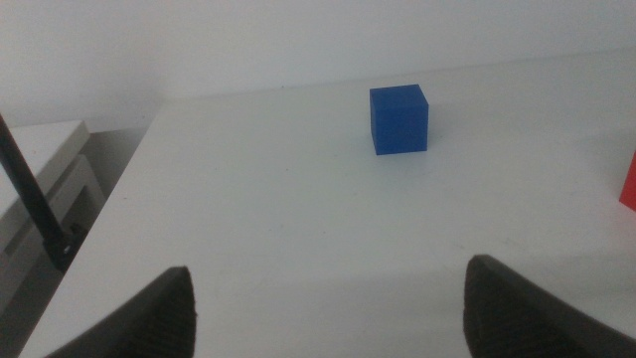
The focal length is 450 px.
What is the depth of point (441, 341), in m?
0.268
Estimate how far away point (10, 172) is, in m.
0.442
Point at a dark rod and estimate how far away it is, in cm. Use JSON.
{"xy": [16, 168], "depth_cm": 44.3}
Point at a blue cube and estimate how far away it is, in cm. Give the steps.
Location: (398, 102)
Opposite edges: (396, 87), (402, 152)
Span in pixels = sqrt((402 - 396)^2 + (152 - 87)^2) = 65 px
True span: about 6.6 cm
Distance from the camera = focal length * true span / span in pixels = 450 * 6.6 / 65 = 45.7 cm
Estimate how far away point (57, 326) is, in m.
0.309
